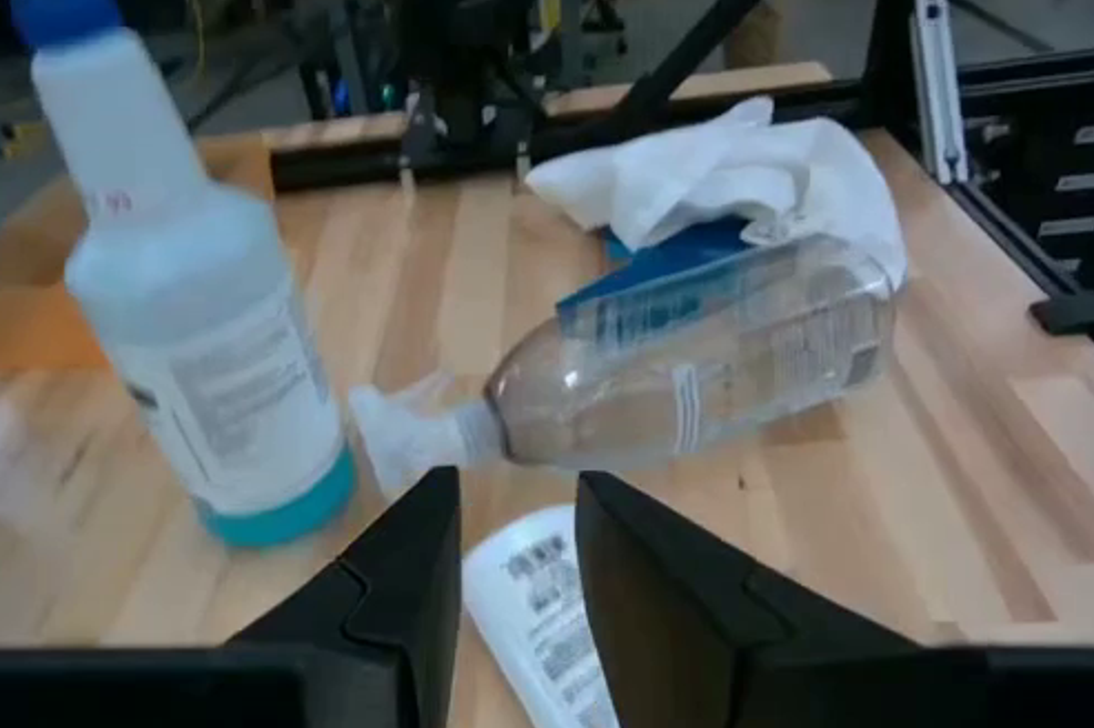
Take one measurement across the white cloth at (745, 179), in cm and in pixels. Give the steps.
Actual size ≈ 21.7 cm
Endpoints: (573, 154), (893, 202)
Size in the image = sqrt((893 - 573)^2 + (202 - 154)^2) = 324 px
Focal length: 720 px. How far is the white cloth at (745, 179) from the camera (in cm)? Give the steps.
Depth = focal length * actual size / size in the image = 720 * 21.7 / 324 = 48.2 cm
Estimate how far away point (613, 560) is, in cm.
8.6
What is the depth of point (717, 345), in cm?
32.5
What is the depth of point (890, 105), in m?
0.60
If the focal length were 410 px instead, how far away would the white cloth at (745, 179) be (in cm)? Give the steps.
Depth = focal length * actual size / size in the image = 410 * 21.7 / 324 = 27.5 cm
